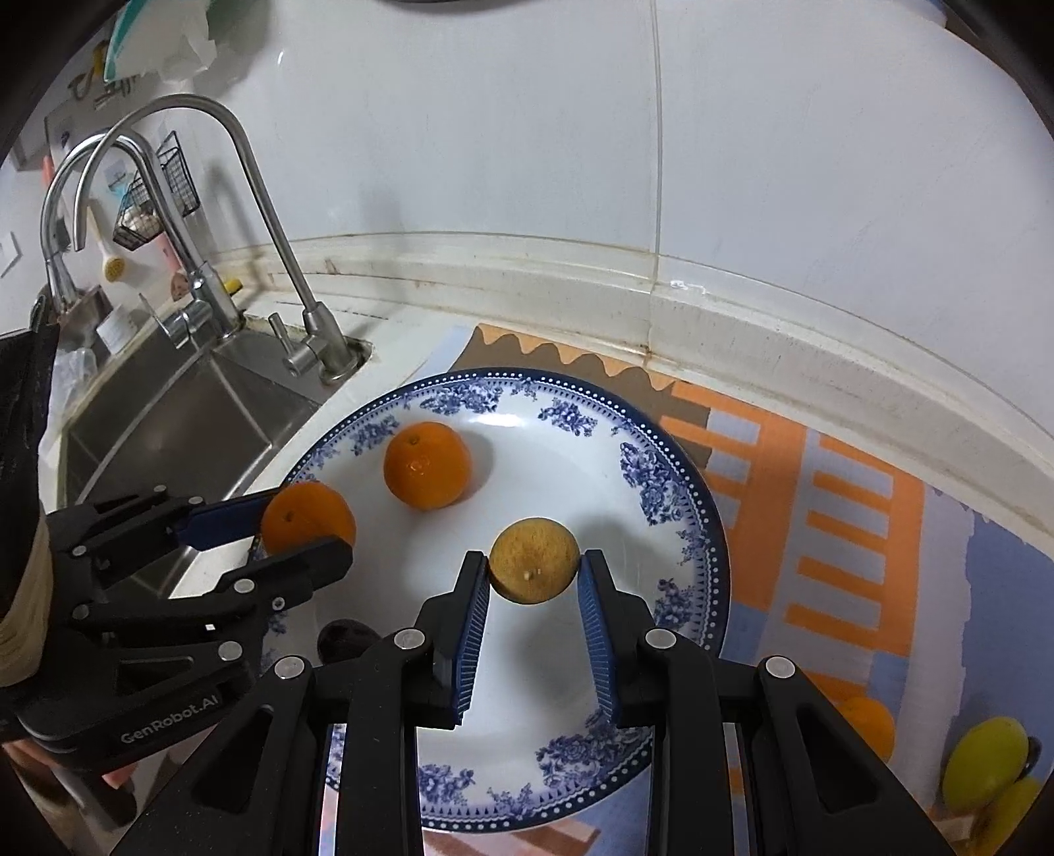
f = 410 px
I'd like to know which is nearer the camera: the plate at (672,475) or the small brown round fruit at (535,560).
small brown round fruit
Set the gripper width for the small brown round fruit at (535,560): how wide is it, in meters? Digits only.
0.025
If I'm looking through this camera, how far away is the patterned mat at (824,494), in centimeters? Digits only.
16.1
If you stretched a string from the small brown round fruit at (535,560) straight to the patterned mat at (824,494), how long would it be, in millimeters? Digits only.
153
